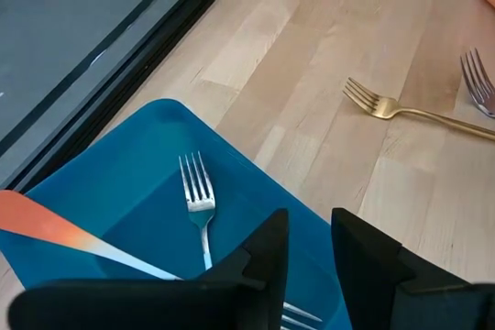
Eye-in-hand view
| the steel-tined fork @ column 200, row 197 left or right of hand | left |
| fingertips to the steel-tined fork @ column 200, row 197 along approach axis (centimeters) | 11.3 |
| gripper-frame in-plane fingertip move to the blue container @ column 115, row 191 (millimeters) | 133 left, then 34 down |
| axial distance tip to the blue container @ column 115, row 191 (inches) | 4.0 |
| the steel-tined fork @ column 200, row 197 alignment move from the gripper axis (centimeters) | 7.4 left, then 4.5 down |
